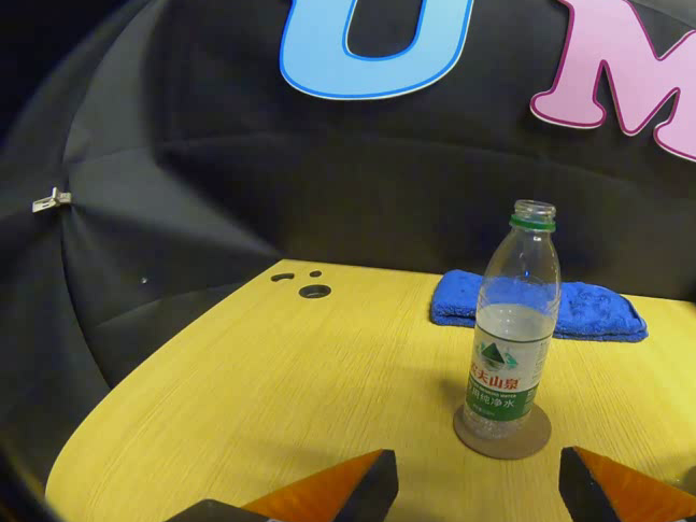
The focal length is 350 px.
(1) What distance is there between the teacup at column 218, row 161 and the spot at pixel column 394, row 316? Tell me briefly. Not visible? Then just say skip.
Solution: skip
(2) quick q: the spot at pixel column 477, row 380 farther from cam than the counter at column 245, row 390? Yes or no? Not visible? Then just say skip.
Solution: No
